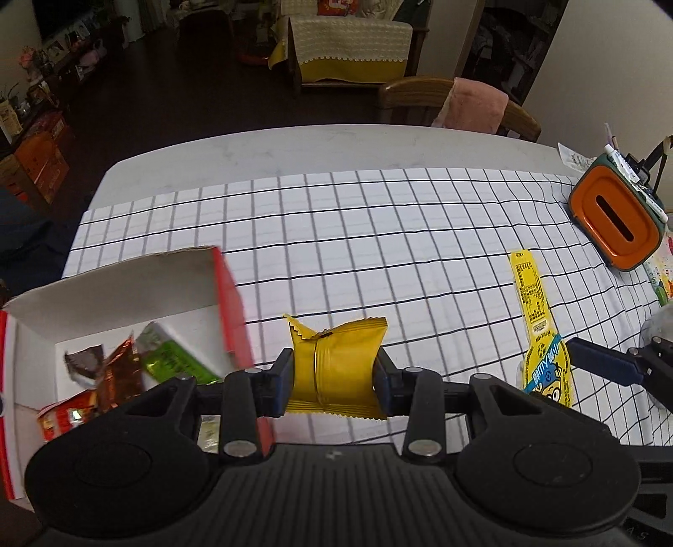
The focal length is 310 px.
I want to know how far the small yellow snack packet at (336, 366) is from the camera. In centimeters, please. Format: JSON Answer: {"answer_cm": 13.5}
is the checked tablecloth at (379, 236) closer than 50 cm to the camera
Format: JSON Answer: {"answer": true}
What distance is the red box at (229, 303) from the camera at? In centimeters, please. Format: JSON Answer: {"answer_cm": 23.6}
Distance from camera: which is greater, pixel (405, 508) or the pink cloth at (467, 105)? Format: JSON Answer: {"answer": "pink cloth at (467, 105)"}
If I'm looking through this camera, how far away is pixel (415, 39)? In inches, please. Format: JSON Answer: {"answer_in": 59.6}
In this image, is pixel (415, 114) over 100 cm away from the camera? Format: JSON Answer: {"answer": false}
